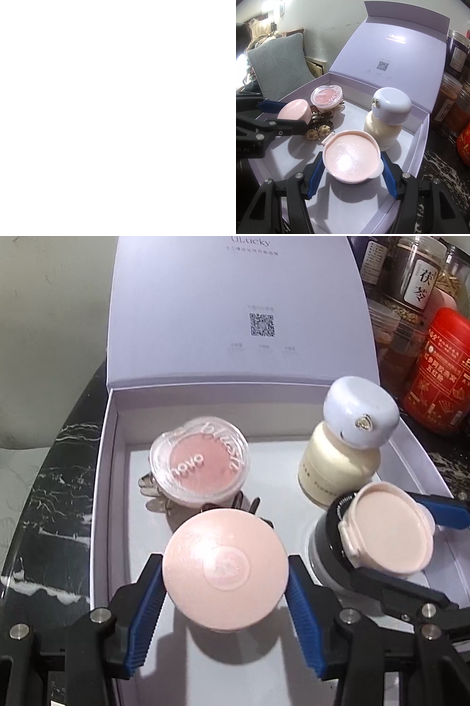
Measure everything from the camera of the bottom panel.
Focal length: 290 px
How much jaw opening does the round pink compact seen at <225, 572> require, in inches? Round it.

I'd put it at 2 inches.

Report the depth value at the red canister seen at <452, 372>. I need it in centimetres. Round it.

23 centimetres from the camera.

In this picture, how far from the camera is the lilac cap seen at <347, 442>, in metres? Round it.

The camera is 0.17 metres from the lilac cap seen at <347, 442>.

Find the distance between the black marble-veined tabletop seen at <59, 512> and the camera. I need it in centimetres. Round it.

It's about 18 centimetres away.

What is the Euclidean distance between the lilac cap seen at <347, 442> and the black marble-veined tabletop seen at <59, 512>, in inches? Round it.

Roughly 8 inches.

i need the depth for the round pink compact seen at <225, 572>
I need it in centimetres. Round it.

11 centimetres, roughly.

